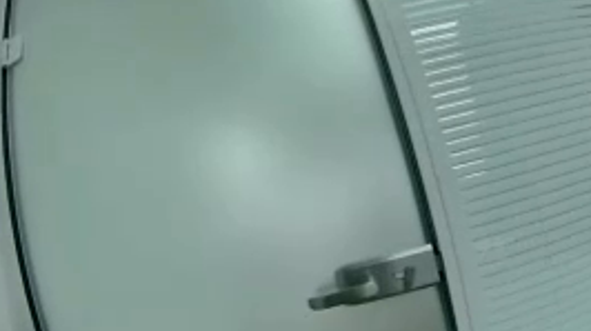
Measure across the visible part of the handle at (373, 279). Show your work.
True size ≈ 21.3 cm
Opposite edges: (313, 294), (436, 264)
Size in the image = √((436 − 313)² + (294 − 264)²) = 127 px
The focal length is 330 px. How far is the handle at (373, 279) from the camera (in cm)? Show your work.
Depth = focal length × true size / size in the image = 330 × 21.3 / 127 = 55.3 cm
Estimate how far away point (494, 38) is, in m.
0.542
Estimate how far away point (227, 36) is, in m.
0.592
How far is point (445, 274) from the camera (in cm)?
52.1
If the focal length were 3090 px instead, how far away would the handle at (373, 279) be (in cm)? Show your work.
Depth = focal length × true size / size in the image = 3090 × 21.3 / 127 = 518.2 cm
